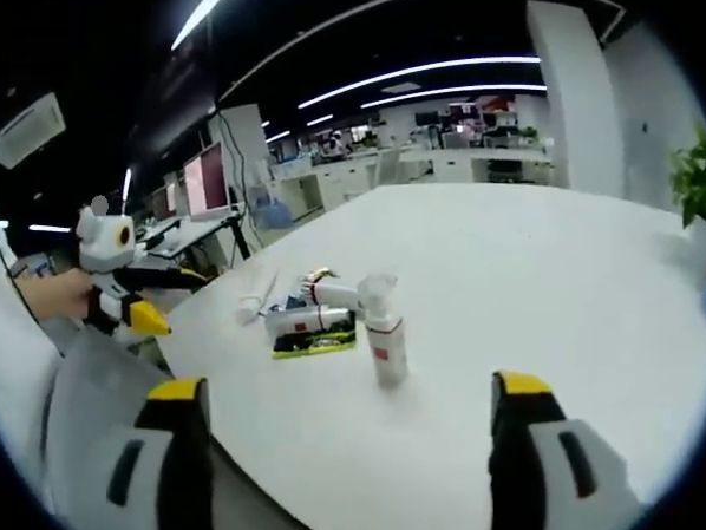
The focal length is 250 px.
In this image, the depth of point 466,456 is roughly 15 cm.
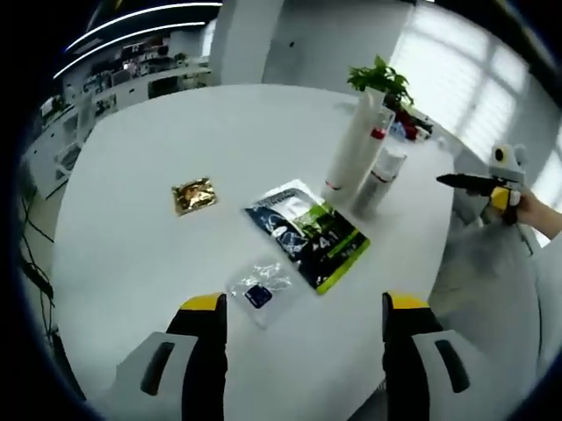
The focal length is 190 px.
In this image, the depth of point 345,65 is roughly 187 cm.
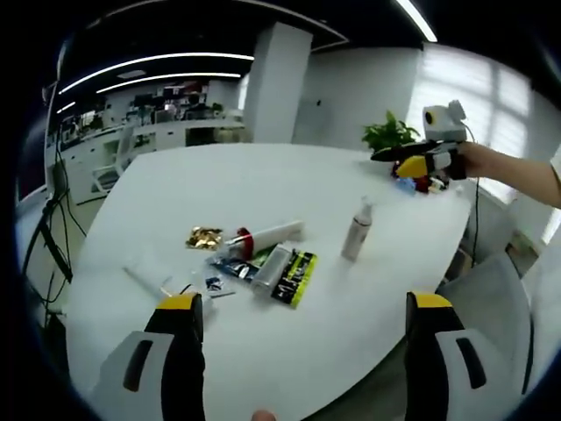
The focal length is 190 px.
In this image, the depth of point 312,359 is roughly 17 cm.
